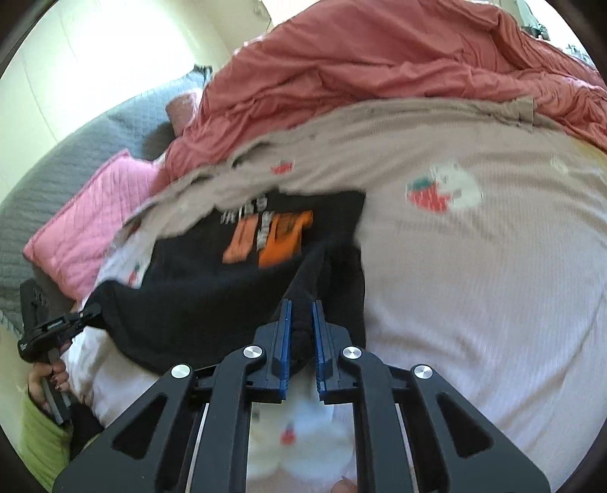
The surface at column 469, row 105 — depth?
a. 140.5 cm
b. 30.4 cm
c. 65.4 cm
b. 30.4 cm
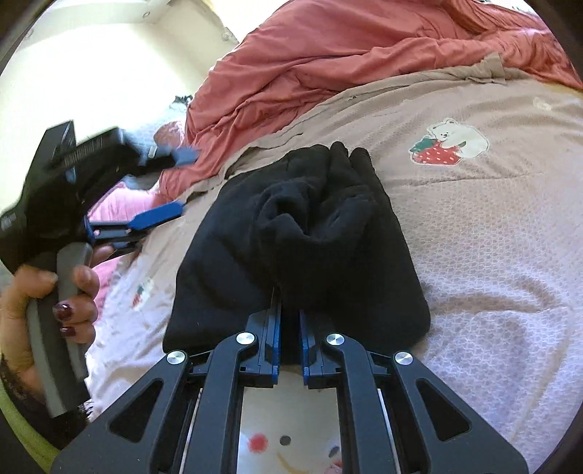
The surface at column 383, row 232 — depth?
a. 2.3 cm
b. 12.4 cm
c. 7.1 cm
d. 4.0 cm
b. 12.4 cm
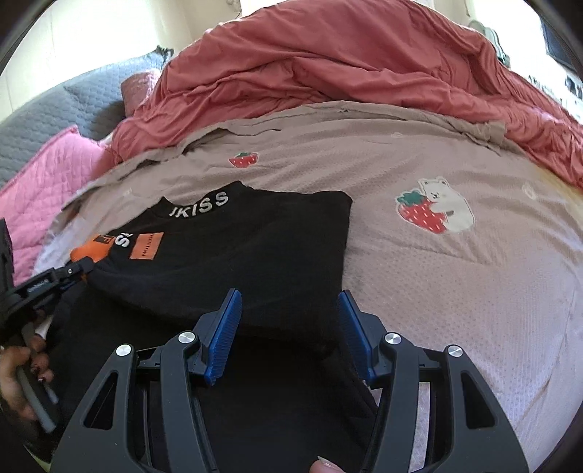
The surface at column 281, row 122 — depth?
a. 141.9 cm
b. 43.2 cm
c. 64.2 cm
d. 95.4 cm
b. 43.2 cm
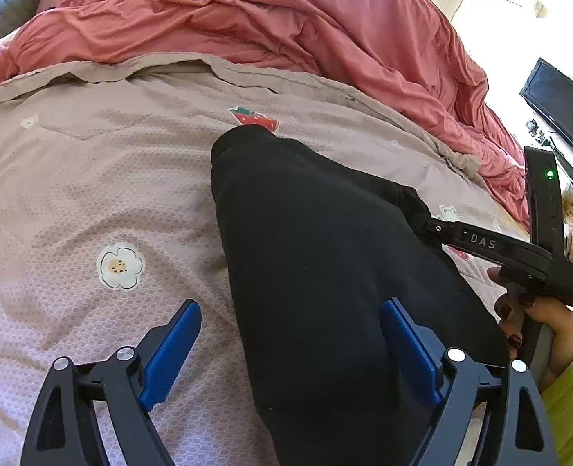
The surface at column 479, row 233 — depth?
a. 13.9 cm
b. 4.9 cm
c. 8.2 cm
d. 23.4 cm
a. 13.9 cm
